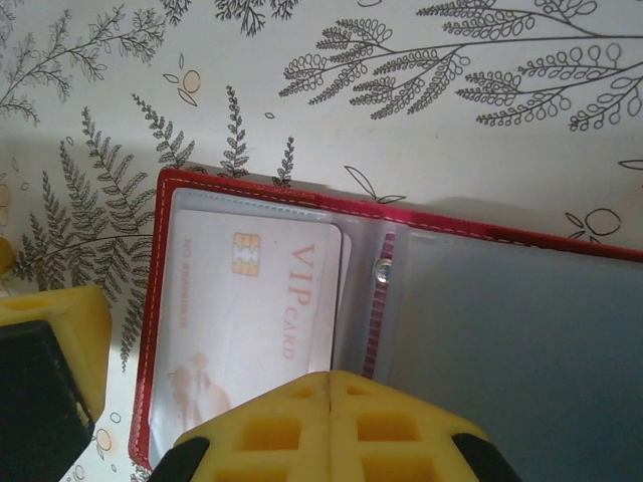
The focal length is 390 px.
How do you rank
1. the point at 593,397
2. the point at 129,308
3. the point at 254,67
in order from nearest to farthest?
the point at 593,397 → the point at 254,67 → the point at 129,308

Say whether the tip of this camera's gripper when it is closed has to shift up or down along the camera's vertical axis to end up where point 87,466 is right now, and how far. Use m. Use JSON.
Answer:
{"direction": "down", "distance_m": 0.060}

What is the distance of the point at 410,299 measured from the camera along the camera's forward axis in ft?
0.303

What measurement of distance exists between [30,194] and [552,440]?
210mm

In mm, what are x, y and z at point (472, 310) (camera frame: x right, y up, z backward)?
(33, -16, -87)

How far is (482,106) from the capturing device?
0.289 feet

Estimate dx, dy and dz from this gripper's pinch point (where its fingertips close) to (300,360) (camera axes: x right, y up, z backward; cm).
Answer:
(-0.7, 0.4, -0.8)

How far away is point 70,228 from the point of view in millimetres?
160

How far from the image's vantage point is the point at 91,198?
0.502ft

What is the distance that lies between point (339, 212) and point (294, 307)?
1.06 inches

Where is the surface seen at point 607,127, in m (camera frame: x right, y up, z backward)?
(0.057, 0.023, -0.078)

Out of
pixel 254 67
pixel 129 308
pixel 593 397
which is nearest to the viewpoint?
pixel 593 397

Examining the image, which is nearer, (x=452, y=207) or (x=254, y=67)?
(x=452, y=207)

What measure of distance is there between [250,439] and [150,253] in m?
0.091

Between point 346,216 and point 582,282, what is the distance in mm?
52

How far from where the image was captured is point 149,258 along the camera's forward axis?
0.459ft

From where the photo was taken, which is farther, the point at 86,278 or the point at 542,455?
the point at 86,278

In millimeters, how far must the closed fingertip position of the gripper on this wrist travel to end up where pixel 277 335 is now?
20

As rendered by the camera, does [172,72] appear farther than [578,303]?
Yes

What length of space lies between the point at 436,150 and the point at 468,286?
0.033m

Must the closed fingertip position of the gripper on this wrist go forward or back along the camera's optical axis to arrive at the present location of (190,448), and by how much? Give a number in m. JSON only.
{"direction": "back", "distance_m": 0.033}

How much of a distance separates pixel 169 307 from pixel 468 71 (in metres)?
0.106

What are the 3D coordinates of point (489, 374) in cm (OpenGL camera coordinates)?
(3.6, -2.9, -8.6)

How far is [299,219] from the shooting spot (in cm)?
10.1

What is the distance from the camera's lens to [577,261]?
78mm

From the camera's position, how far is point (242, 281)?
10.8cm

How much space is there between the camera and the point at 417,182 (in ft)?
0.313
